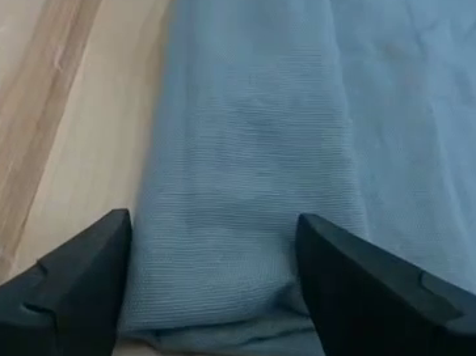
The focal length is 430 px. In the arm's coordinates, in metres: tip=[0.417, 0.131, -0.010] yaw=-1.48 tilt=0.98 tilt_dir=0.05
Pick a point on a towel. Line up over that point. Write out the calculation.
Towel: at (376, 94)
Going straight down, the gripper lands at: (216, 227)
Offset right in the picture: about 0.059 m
Offset up in the picture: about 0.055 m
Picture right, in the arm's axes = (cos(yaw), sin(yaw)) = (cos(-1.48), sin(-1.48)) = (0.091, -0.996)
Picture up, in the arm's axes = (-sin(yaw), cos(yaw)) = (0.996, 0.091)
Move = offset right * picture right + offset up * picture up = 0.059 * (0.091, -0.996) + 0.055 * (0.996, 0.091) = (0.060, -0.054) m
Target = tip + move = (0.417, 0.131) + (0.060, -0.054) = (0.477, 0.077) m
Length of the move = sqrt(0.060^2 + (-0.054)^2) = 0.081 m
Lined up before moving (within 0.02 m)? 0.081 >= 0.02, so no
